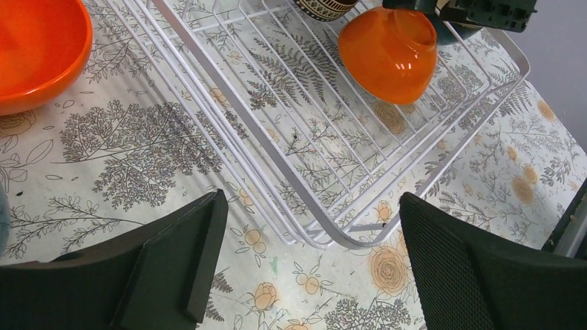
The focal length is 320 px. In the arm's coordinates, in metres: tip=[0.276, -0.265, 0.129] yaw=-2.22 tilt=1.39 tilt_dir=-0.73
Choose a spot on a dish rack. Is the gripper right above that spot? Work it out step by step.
Dish rack: at (212, 29)
Going straight down, the gripper lands at: (307, 198)
Gap right in the image ≈ -0.058 m
Gap up in the image ≈ 0.206 m
Image right, in the arm's axes = (cos(yaw), sin(yaw)) = (cos(-2.22), sin(-2.22)) = (-0.605, -0.797)
Image up, in the arm's axes = (-sin(yaw), cos(yaw)) = (0.797, -0.605)
Move = gap right * image right + gap up * image up = -0.058 * (-0.605, -0.797) + 0.206 * (0.797, -0.605) = (0.199, -0.078) m
Target = tip + move = (0.276, -0.265) + (0.199, -0.078) = (0.475, -0.343) m
Length of the move = sqrt(0.199^2 + (-0.078)^2) = 0.214 m
Lined up (within 0.02 m)? 0.214 >= 0.02, so no
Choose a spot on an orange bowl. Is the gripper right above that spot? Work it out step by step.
Orange bowl: at (387, 41)
Going straight down, the gripper lands at: (307, 198)
Gap right in the image ≈ 0.098 m
Gap up in the image ≈ 0.191 m
Image right, in the arm's axes = (cos(yaw), sin(yaw)) = (cos(-2.22), sin(-2.22)) = (-0.605, -0.797)
Image up, in the arm's axes = (-sin(yaw), cos(yaw)) = (0.797, -0.605)
Move = gap right * image right + gap up * image up = 0.098 * (-0.605, -0.797) + 0.191 * (0.797, -0.605) = (0.093, -0.194) m
Target = tip + move = (0.276, -0.265) + (0.093, -0.194) = (0.369, -0.459) m
Length of the move = sqrt(0.093^2 + (-0.194)^2) = 0.215 m
Lined up (within 0.02 m)? 0.215 >= 0.02, so no
